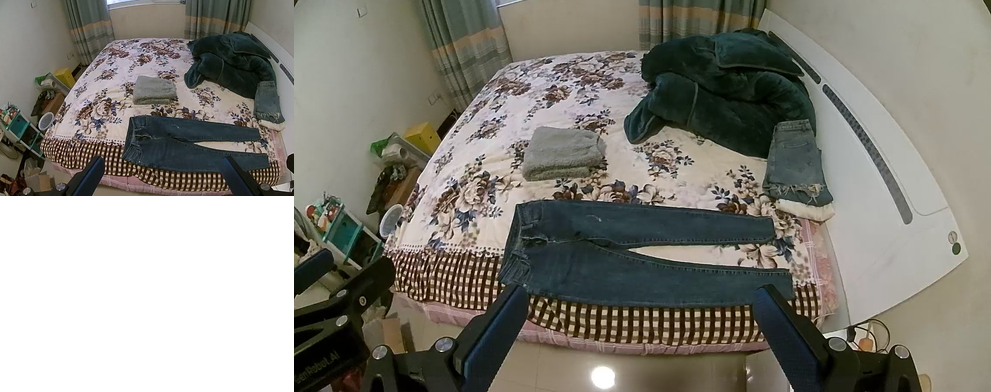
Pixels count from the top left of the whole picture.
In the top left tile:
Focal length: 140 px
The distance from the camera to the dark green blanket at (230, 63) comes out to 39 in.
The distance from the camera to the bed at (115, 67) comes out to 52 in.
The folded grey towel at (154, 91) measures 12 in across.
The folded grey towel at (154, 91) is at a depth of 37 in.
